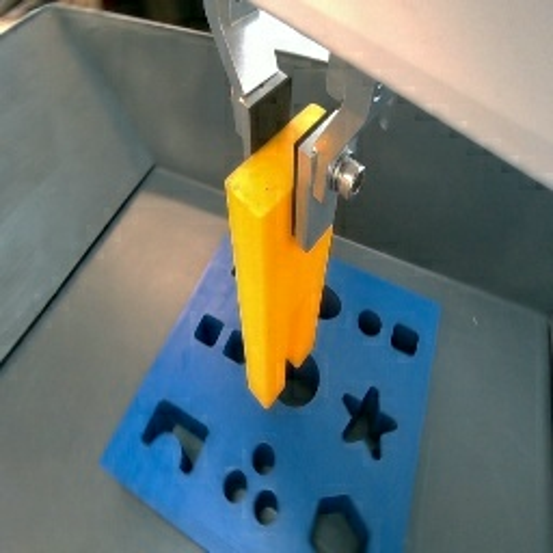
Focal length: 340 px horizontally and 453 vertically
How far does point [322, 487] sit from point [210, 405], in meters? 0.10 meters
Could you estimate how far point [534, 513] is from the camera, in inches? 11 inches
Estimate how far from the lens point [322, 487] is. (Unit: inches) 10 inches
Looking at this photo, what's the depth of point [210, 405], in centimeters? 29 centimeters
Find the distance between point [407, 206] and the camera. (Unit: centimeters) 38 centimeters
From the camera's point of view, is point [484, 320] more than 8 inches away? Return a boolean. True
